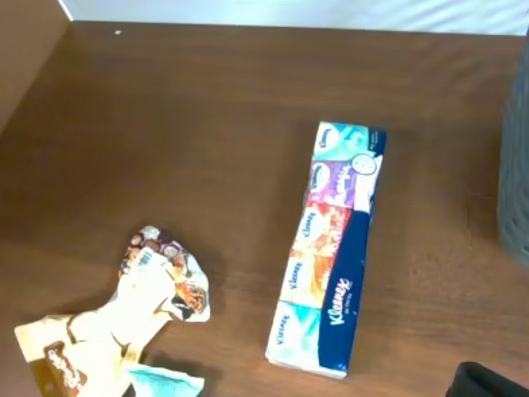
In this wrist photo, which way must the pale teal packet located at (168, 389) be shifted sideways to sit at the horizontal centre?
right
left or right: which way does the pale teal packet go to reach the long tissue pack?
right
